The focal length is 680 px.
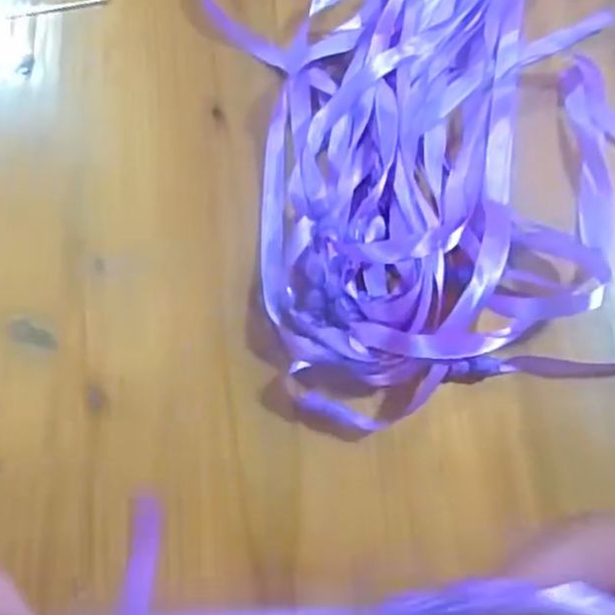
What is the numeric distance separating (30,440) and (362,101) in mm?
219

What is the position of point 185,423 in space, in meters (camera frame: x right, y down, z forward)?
(-0.052, 0.049, 0.281)

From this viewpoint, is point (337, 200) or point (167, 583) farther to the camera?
point (337, 200)

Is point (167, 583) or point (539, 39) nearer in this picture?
point (167, 583)

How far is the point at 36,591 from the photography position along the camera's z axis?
24.8 centimetres

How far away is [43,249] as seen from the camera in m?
0.295

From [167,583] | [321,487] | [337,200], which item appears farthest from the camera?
[337,200]

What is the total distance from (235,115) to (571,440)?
21.3 cm

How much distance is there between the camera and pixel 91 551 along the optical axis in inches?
10.15

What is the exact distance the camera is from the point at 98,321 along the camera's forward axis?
28.9 centimetres

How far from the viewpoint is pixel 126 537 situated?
0.261m

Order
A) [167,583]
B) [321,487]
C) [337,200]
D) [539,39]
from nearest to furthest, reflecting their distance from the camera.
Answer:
[167,583] < [321,487] < [337,200] < [539,39]

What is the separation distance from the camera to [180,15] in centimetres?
35.1

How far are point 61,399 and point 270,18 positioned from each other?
0.226 meters

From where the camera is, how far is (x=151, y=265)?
0.992 feet

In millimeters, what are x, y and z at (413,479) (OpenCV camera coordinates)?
(42, 71, 292)

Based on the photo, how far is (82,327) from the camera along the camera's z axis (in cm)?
28.6

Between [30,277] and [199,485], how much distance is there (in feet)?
0.385

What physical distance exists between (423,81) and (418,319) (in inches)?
5.13

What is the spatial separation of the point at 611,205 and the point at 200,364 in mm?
210

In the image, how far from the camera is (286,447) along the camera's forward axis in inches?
11.25

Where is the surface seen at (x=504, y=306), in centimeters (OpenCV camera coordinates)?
(8.6, -0.1, 32.0)

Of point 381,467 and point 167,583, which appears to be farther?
point 381,467
